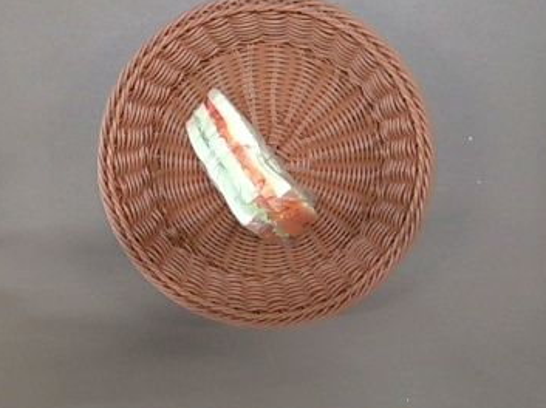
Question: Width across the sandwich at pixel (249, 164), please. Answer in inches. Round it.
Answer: 2

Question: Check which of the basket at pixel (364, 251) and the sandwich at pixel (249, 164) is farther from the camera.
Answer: basket

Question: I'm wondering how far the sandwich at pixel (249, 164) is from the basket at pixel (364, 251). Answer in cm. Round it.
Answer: 15

